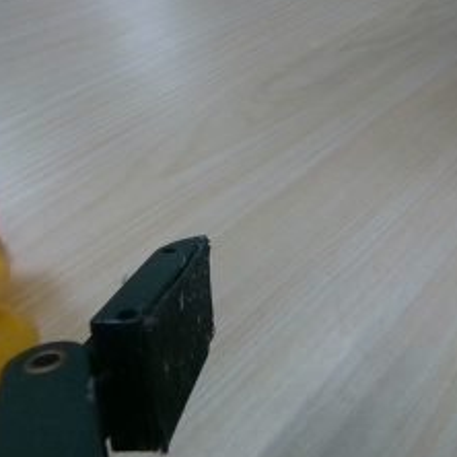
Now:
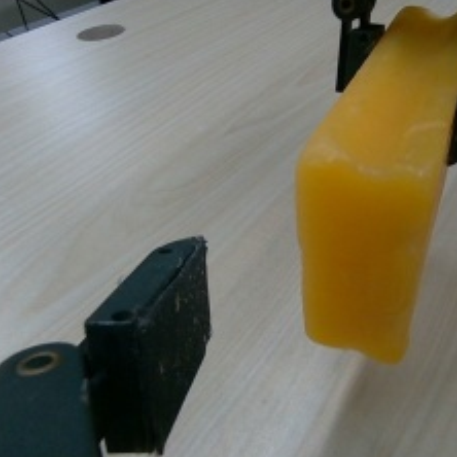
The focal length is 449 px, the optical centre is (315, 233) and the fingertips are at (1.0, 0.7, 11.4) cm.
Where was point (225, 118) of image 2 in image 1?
[337, 37]
